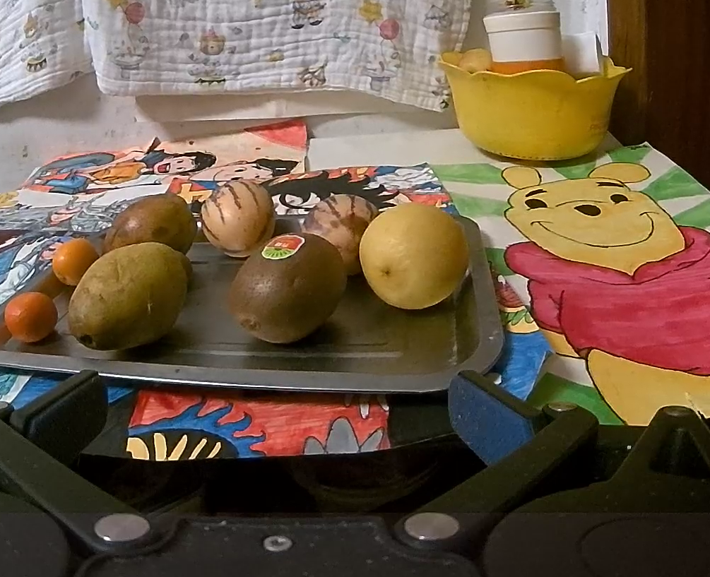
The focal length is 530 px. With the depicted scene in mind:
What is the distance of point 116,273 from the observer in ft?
0.803

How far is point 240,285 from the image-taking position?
9.83 inches

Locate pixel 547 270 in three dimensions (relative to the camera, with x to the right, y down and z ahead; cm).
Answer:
(12.5, -1.0, 32.6)

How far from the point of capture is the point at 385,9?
54.9 centimetres

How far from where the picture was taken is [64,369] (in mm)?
230

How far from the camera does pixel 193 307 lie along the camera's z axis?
30.9 centimetres

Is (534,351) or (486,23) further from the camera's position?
(486,23)

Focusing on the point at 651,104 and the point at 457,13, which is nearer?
the point at 651,104

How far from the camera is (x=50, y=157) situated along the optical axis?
649 millimetres

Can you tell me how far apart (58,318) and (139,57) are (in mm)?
377

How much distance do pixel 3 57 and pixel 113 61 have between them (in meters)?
0.204

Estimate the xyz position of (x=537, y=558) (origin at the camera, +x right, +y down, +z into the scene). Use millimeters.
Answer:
(22, 31, 52)

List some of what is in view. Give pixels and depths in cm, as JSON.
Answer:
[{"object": "metal tray", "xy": [414, 355], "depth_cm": 25.2}, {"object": "yellow bowl", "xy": [534, 114], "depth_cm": 45.9}, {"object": "yellow pear", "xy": [414, 257], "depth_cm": 25.7}]

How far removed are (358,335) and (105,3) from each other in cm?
49.9

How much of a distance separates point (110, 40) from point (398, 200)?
38.2 cm

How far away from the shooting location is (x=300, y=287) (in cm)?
24.4

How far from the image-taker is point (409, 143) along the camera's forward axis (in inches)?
23.82

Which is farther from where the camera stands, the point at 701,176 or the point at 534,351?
the point at 701,176
